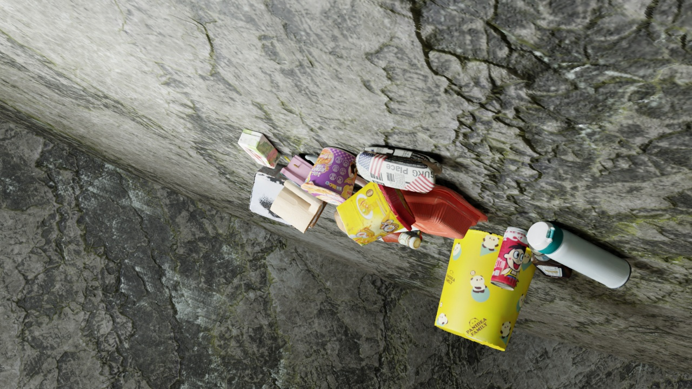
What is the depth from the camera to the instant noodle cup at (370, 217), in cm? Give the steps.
Edges: (341, 230), (404, 197)
Actual size parallel to the image plane ≈ 14.2 cm
Apparent size = √((404 - 341)² + (230 - 197)²) = 71 px
Focal length ≈ 500 px
Distance = focal length × actual size / apparent size = 500 × 14.2 / 71 = 100.0 cm
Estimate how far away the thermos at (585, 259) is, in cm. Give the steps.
Edges: (528, 229), (628, 279)
Actual size parallel to the image plane ≈ 22.7 cm
Apparent size = √((628 - 528)² + (279 - 229)²) = 112 px
Distance = focal length × actual size / apparent size = 500 × 22.7 / 112 = 101.3 cm
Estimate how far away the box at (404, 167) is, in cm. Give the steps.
Edges: (356, 156), (439, 173)
Actual size parallel to the image plane ≈ 15.4 cm
Apparent size = √((439 - 356)² + (173 - 156)²) = 85 px
Distance = focal length × actual size / apparent size = 500 × 15.4 / 85 = 90.6 cm
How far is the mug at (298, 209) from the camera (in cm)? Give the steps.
Edges: (277, 195), (317, 219)
Actual size parallel to the image plane ≈ 11.6 cm
Apparent size = √((317 - 277)² + (219 - 195)²) = 47 px
Distance = focal length × actual size / apparent size = 500 × 11.6 / 47 = 123.4 cm
